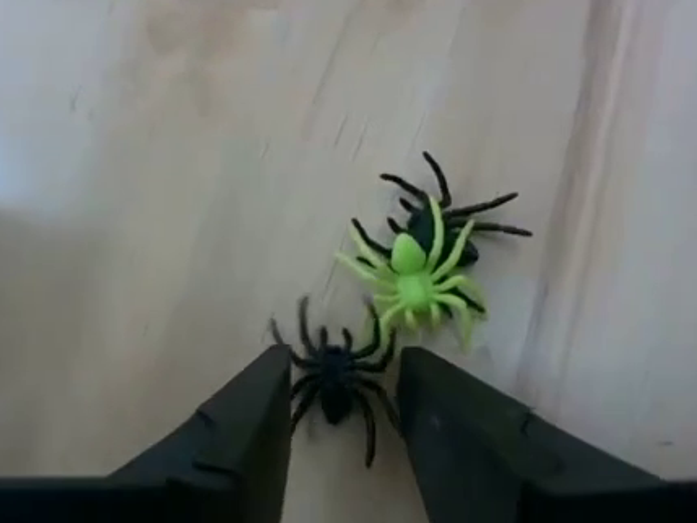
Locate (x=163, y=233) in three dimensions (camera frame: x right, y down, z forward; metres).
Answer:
(-0.042, -0.006, 0.117)

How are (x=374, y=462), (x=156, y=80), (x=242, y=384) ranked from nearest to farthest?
(x=242, y=384) → (x=374, y=462) → (x=156, y=80)

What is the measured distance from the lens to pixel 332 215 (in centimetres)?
11.4

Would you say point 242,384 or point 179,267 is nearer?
point 242,384

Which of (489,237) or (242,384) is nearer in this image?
(242,384)

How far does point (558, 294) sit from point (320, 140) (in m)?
0.059

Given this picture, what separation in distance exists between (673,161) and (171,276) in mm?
107

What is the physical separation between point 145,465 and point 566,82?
10.9 centimetres

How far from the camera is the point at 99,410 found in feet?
0.360

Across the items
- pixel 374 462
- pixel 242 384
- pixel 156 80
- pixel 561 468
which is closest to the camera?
pixel 561 468

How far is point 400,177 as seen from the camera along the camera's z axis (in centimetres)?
11.4

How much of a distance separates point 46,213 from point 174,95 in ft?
0.138

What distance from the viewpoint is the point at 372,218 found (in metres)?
0.114

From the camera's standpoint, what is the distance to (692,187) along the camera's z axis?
110 millimetres

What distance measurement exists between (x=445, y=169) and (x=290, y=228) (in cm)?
3.5

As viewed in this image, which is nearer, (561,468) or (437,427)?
(561,468)

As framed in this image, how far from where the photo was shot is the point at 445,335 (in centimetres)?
10.7

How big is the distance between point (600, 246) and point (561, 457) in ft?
0.186

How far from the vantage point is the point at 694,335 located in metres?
0.104

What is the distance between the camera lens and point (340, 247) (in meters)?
0.113

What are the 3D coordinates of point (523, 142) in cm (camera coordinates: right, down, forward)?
(3.6, -2.5, 11.4)

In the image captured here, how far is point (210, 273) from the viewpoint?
0.114 meters

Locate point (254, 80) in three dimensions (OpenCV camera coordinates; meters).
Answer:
(-0.022, -0.042, 0.123)
